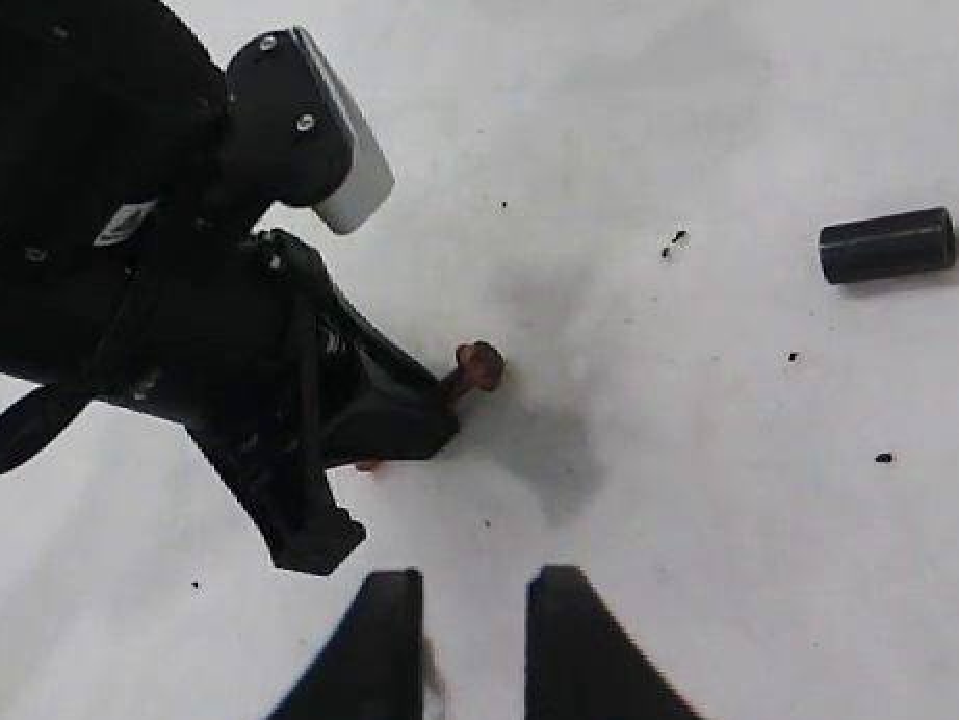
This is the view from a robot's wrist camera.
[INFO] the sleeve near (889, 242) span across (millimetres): 17
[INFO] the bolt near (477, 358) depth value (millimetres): 368
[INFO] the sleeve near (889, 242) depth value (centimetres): 29.5
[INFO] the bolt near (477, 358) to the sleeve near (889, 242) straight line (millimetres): 142
